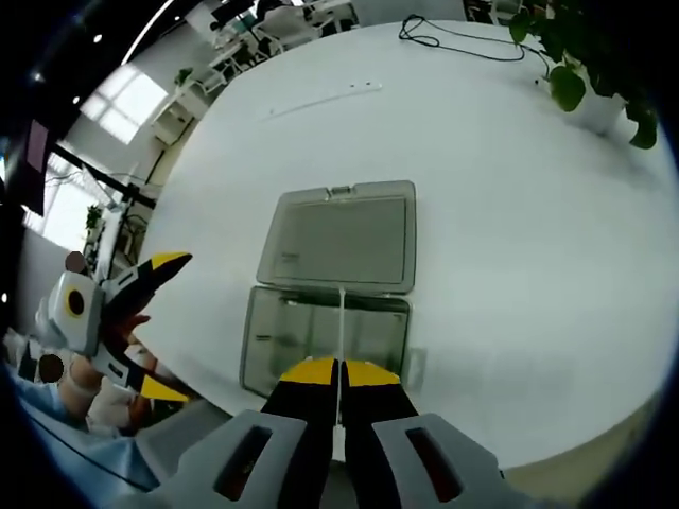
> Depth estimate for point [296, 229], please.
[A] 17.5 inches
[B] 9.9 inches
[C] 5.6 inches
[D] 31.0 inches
B
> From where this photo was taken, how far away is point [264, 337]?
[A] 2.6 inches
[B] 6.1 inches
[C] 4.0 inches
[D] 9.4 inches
D
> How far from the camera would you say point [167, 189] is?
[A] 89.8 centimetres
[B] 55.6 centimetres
B
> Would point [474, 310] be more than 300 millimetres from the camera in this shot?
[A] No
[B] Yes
A
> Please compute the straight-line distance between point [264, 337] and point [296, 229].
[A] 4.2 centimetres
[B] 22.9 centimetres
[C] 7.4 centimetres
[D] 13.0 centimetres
D
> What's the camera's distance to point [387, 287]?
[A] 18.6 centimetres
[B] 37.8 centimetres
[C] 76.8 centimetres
A
